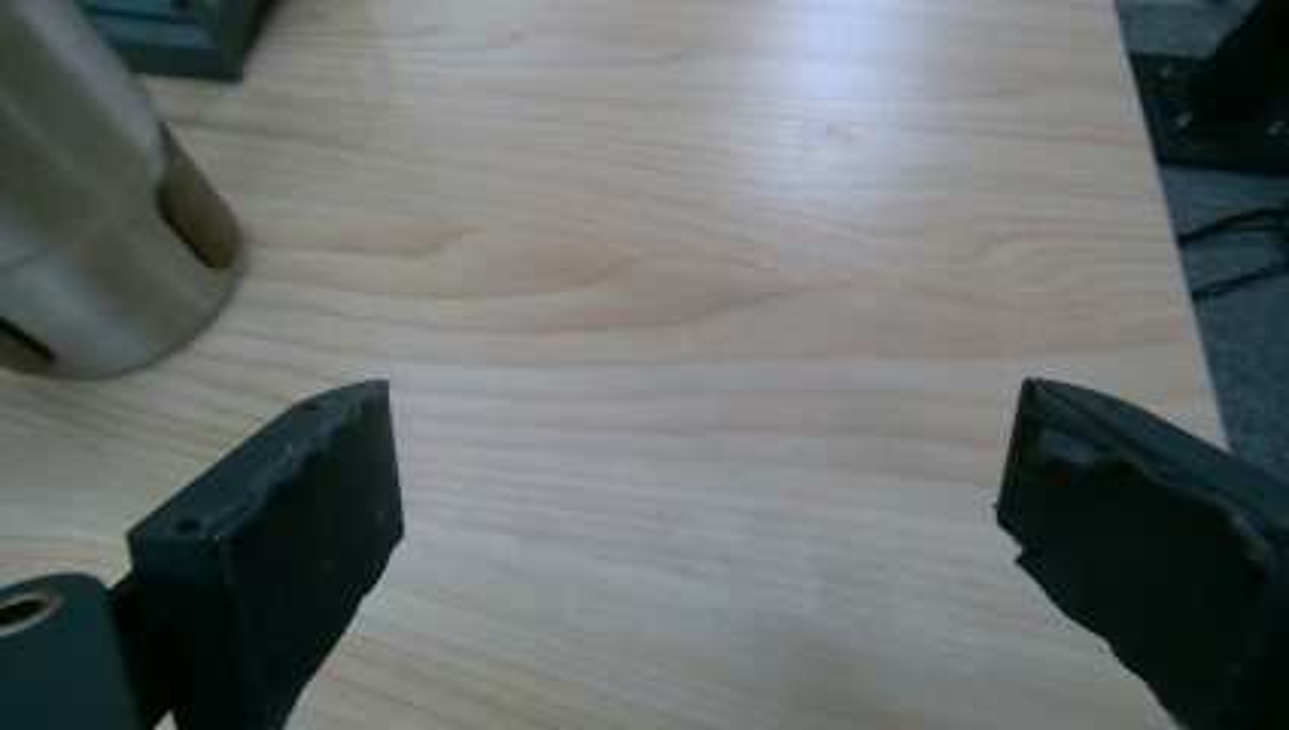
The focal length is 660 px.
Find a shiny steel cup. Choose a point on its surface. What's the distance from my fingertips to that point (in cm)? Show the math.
Where the fingertips would meet: at (695, 403), depth: about 11.2 cm
Shiny steel cup: at (120, 226), depth: about 14.5 cm
Forward = object depth - fingertip depth = 14.5 - 11.2 = 3.3 cm
Right of the fingertips: about -12.5 cm
Down from the fingertips: about -3.7 cm
Straight-line distance = sqrt(forward^2 + right^2 + down^2) = sqrt(3.3^2 + (-12.5)^2 + (-3.7)^2) = 13.4 cm
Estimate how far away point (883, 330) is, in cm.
17.1
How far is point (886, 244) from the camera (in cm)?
18.6
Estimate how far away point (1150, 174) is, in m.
0.196
